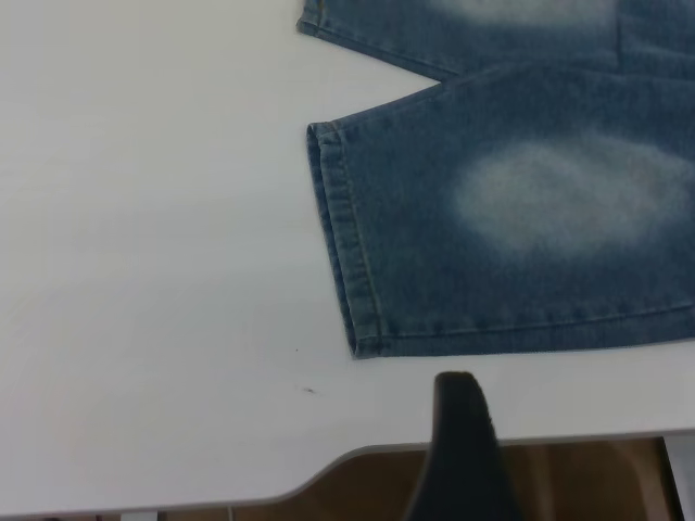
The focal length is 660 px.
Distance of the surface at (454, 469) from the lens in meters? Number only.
0.092
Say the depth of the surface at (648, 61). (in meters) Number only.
0.455
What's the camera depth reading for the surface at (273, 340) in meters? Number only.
0.386
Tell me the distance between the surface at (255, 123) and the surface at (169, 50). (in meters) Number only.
0.092
